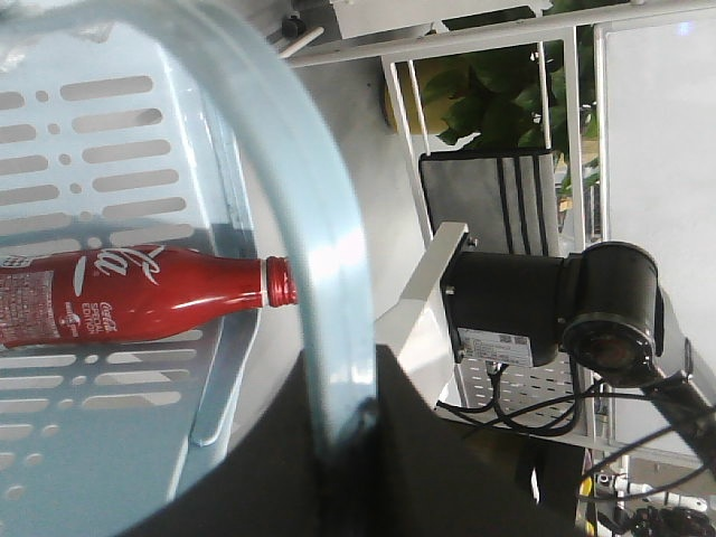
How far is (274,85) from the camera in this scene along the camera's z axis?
85mm

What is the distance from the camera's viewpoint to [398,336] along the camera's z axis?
392 mm

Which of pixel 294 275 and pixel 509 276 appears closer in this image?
pixel 294 275

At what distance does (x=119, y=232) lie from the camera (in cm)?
30.9

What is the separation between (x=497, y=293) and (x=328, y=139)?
37.4 cm

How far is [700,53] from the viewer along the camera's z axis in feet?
2.86

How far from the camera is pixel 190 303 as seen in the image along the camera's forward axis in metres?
0.28

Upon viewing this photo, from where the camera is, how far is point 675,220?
0.95 metres

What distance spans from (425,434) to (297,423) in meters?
0.02

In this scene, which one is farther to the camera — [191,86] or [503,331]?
[503,331]

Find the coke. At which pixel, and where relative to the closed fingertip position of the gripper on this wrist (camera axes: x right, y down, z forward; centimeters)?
[135,293], offset (-10.2, -0.6, 15.2)

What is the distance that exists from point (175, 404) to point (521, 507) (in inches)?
9.20

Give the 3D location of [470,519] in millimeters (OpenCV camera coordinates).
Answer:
(14, 31, 63)

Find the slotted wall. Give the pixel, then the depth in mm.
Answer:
(100, 144), 283 mm

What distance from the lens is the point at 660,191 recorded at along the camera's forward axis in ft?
3.12

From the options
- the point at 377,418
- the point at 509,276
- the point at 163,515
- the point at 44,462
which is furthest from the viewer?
the point at 509,276

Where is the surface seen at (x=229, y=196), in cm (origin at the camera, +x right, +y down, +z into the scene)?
(-6.5, -2.8, 31.3)

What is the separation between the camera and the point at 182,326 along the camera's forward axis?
279 mm

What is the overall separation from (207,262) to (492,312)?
24.4 cm
